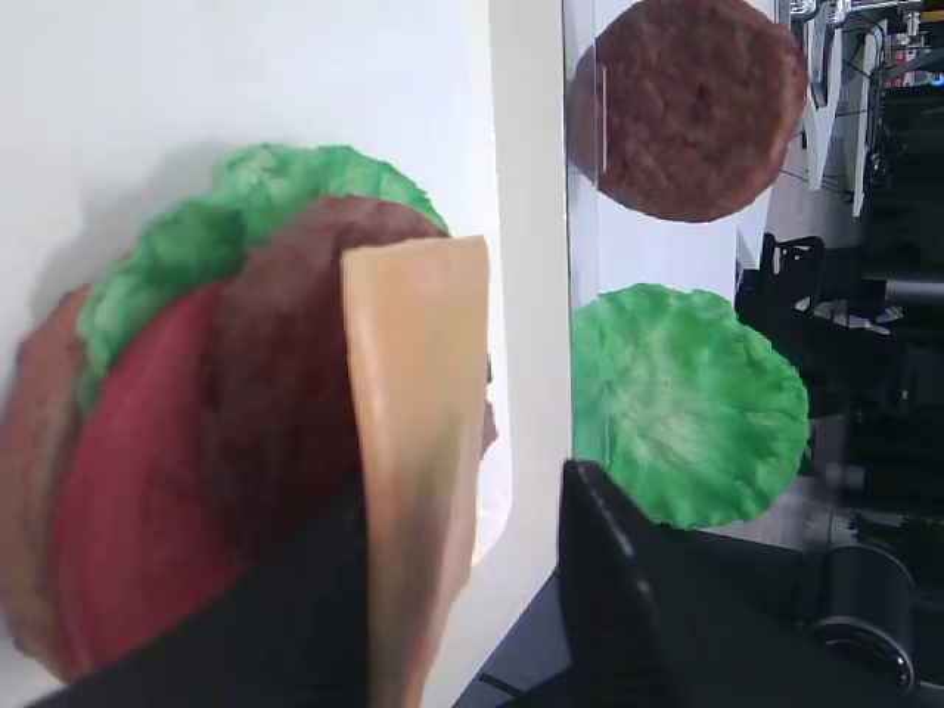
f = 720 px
in my own camera frame should I move up or down so I'm pointing straight at the cheese seen at x=419, y=428
Format: JSON
Answer: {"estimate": "up"}
If I'm looking through this camera, how far away is the cheese seen at x=419, y=428? Use inches. A rough figure will do. Format: JSON
Answer: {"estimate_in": 5}
